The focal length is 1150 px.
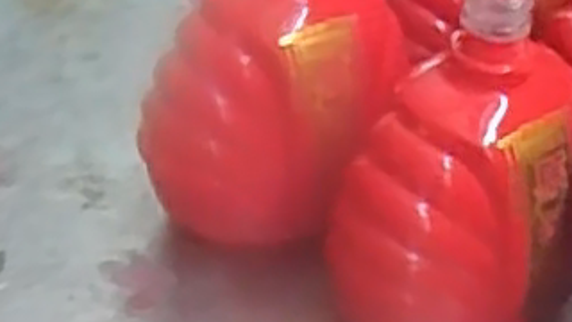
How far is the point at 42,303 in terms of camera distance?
525 millimetres

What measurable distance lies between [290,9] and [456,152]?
0.098 metres

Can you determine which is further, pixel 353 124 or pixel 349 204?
pixel 353 124

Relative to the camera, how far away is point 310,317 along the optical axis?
51.4 cm

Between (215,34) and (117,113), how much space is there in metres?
0.148

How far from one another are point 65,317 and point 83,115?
14.4cm

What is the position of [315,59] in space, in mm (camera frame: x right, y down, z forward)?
(13, -43, 495)

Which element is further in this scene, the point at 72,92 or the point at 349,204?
the point at 72,92

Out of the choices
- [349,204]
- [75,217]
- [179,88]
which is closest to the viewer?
[349,204]

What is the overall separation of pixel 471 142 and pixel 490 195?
0.023 m

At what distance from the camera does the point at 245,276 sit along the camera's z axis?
534 mm

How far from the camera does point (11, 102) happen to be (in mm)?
631

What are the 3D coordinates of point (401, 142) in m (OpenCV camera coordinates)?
(0.046, -0.007, 0.453)

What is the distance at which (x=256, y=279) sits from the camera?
53.1 centimetres

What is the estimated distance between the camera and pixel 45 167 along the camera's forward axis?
591 mm

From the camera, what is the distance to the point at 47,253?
548mm

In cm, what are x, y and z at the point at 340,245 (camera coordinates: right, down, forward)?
(2.2, 3.5, 47.4)

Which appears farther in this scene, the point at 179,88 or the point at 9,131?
the point at 9,131

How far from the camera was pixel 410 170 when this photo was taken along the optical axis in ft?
1.481

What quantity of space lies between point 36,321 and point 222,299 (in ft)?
0.269

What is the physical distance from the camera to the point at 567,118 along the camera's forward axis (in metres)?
0.456

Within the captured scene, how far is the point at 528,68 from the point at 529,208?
0.055m

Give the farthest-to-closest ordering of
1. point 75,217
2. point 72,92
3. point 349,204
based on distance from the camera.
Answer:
point 72,92
point 75,217
point 349,204
